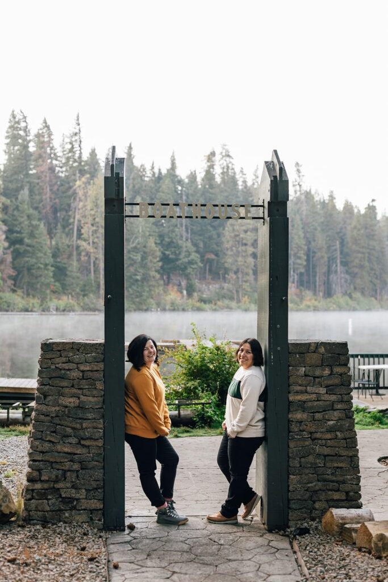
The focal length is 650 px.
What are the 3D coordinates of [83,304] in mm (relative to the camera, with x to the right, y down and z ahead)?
(-6962, 839, 40906)

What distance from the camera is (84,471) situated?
5258 mm

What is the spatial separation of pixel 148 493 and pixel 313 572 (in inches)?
59.0

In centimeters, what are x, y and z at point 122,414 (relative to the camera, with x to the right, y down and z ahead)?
(-57, 99, 523)

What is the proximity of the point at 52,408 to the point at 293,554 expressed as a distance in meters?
2.19

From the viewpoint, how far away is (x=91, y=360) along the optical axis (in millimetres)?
5281

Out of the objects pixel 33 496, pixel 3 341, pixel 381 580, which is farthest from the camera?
pixel 3 341

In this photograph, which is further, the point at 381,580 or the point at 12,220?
the point at 12,220

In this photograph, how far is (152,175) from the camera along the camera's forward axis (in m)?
44.7

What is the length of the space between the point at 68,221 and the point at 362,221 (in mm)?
21593

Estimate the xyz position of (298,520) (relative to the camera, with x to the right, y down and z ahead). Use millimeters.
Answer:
(856, 1876, 5328)

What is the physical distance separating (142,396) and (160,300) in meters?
35.9

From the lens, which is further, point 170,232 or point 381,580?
point 170,232

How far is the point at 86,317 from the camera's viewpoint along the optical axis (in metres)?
39.9

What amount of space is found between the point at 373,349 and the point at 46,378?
35134 mm

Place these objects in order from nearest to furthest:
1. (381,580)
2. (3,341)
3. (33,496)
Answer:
(381,580) < (33,496) < (3,341)

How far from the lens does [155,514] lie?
5719 mm

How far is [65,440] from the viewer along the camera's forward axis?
5.29 m

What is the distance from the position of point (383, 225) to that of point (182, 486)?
4613 centimetres

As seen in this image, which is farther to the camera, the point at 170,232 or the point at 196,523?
the point at 170,232

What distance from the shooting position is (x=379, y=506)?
6195mm

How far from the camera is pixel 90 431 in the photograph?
5.26 metres

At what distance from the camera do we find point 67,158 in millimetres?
43375
